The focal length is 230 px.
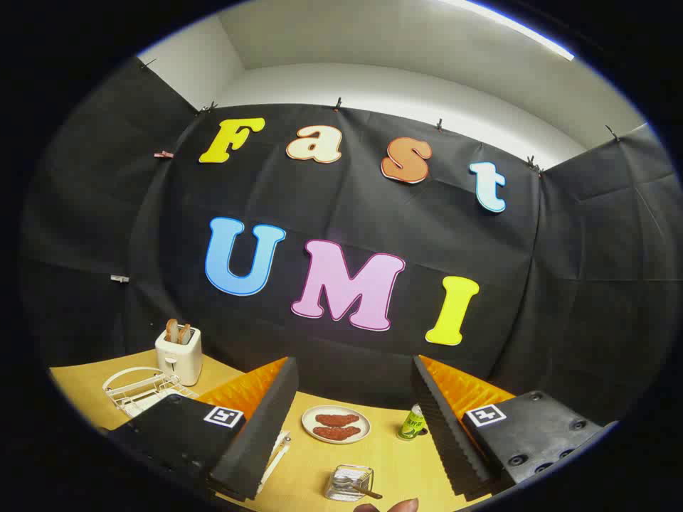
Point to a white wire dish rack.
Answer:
(135, 387)

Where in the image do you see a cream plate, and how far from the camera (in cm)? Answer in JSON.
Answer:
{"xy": [336, 424], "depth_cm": 49.0}

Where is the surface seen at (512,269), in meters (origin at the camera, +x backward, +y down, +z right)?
(-0.793, 0.060, 0.720)

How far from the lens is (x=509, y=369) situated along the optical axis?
27.67 inches

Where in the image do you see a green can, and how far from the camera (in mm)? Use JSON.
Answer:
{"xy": [411, 422], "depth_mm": 434}

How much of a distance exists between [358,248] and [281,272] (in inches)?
11.47

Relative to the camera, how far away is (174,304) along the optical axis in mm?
814

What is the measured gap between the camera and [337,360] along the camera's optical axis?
30.43 inches

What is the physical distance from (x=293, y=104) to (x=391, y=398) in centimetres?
157.2

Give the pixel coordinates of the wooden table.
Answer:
(395, 462)

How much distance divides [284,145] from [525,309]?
4.324ft

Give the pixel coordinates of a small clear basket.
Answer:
(348, 483)

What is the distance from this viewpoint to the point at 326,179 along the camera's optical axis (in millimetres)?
844

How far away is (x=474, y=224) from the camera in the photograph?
0.816 metres

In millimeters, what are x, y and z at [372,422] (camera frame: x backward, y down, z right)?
(-531, 583, 83)

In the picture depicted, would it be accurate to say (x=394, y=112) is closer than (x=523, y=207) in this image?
No

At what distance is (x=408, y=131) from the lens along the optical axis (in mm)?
871

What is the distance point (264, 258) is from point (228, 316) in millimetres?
301

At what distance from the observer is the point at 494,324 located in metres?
0.772

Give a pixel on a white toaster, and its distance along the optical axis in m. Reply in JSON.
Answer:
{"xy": [178, 355], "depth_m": 0.475}

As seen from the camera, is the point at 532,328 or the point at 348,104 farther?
the point at 348,104

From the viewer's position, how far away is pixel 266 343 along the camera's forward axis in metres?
0.787

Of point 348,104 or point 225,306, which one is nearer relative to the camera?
point 225,306
